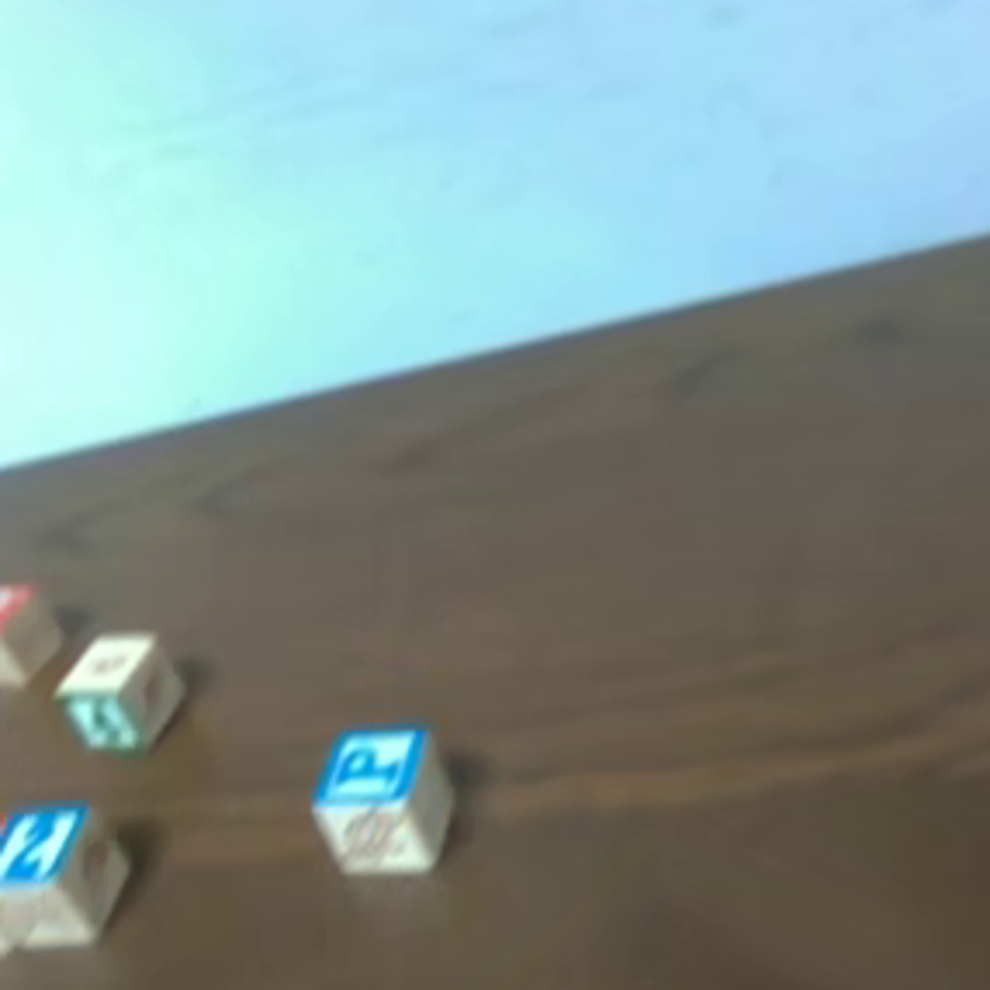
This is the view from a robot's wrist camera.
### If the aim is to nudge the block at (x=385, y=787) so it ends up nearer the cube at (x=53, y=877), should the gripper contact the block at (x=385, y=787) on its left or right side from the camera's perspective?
Right

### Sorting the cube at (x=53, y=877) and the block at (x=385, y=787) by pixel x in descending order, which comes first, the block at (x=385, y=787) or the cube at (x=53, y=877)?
The block

